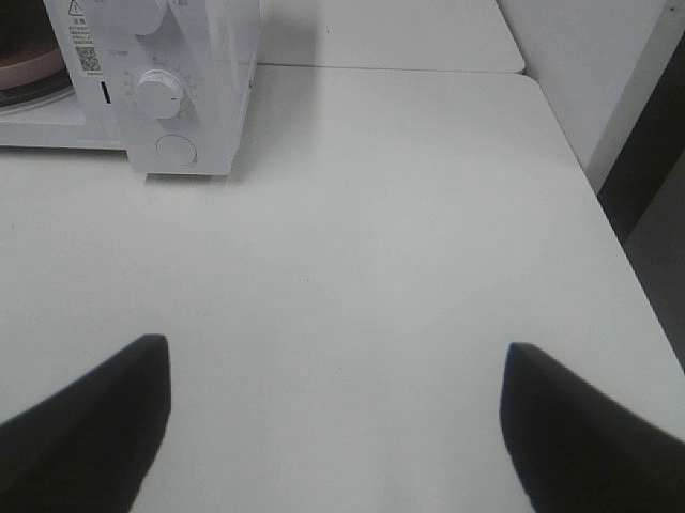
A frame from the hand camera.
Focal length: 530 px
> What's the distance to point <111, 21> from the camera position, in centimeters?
40.7 centimeters.
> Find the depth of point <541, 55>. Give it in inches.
Roughly 27.0 inches.
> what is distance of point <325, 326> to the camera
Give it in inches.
Point <325, 326> sits about 16.4 inches away.
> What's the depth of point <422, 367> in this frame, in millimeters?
I'd say 394 millimeters.
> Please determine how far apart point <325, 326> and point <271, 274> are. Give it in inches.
Just about 2.8 inches.
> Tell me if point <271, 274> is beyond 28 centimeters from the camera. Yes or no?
Yes.
